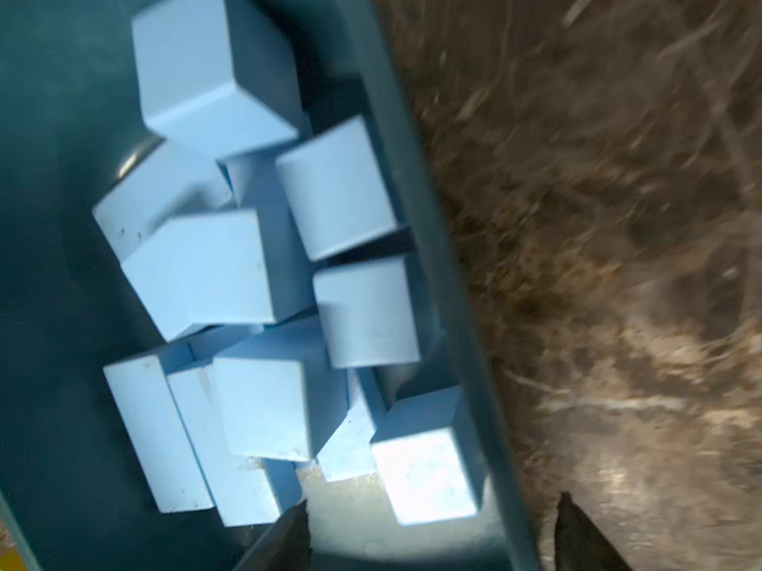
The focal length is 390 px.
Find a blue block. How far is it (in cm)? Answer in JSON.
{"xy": [214, 56], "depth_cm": 9.5}
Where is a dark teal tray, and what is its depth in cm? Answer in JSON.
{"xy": [11, 125], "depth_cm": 12.1}
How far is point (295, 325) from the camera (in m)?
0.13
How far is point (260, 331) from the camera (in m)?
0.14
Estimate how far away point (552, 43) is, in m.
0.12
